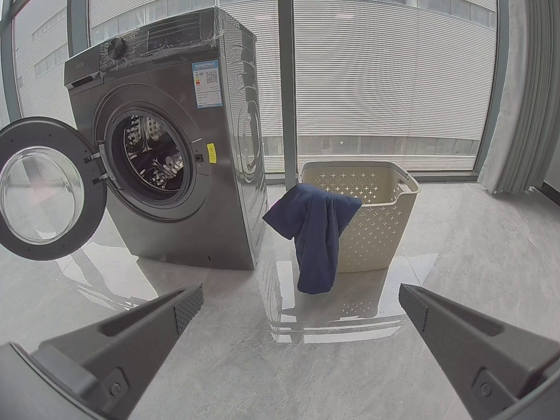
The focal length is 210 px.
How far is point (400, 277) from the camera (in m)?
0.693
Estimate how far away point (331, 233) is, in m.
0.569
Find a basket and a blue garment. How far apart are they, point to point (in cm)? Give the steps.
Basket: at (385, 188), depth ≈ 80.7 cm
Blue garment: at (309, 214), depth ≈ 55.9 cm
Difference across the image ≈ 32.8 cm
Depth difference = 80.7 - 55.9 = 24.8 cm
Total distance = √(difference across the image² + depth difference²) = √(32.8² + 24.8²) = 41.1 cm
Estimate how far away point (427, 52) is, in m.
1.037
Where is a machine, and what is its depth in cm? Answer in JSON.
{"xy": [163, 99], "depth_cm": 47.0}
